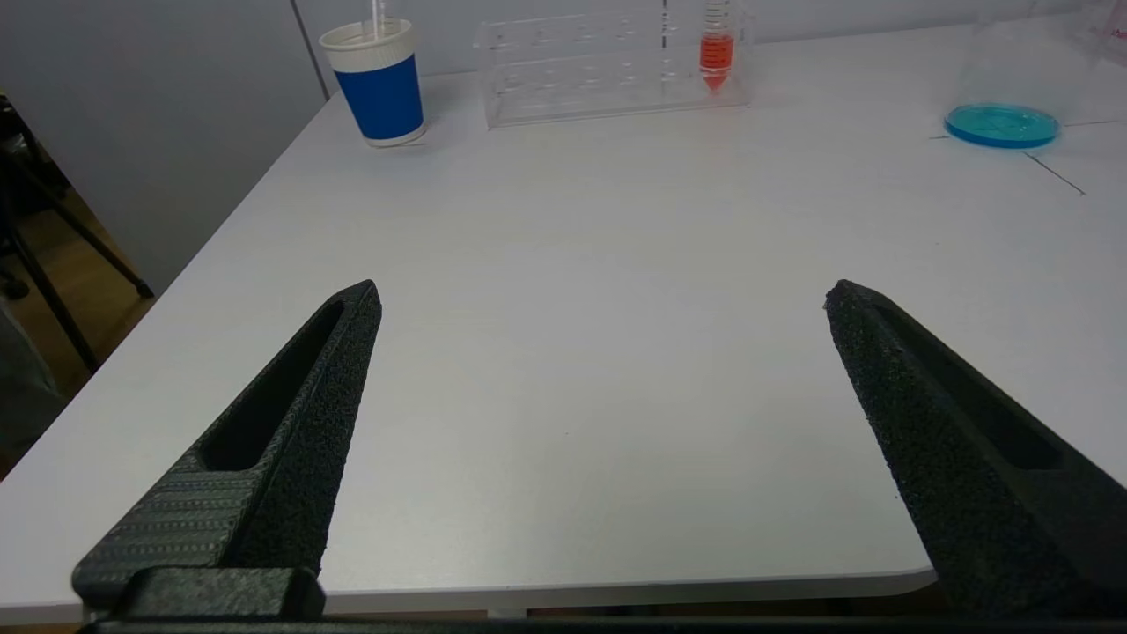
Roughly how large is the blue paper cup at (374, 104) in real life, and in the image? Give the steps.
Actual size ≈ 9.4 cm
Endpoints: (366, 38), (380, 146)
Apparent size = √((380 - 366)² + (146 - 38)²) = 109 px
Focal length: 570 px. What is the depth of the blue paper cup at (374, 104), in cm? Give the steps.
Distance from the camera = focal length × actual size / apparent size = 570 × 9.4 / 109 = 49.2 cm
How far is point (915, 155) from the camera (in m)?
0.42
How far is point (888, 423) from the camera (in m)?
0.10
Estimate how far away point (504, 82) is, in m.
0.54
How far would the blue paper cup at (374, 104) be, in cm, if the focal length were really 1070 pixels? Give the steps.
Distance from the camera = focal length × actual size / apparent size = 1070 × 9.4 / 109 = 92.3 cm
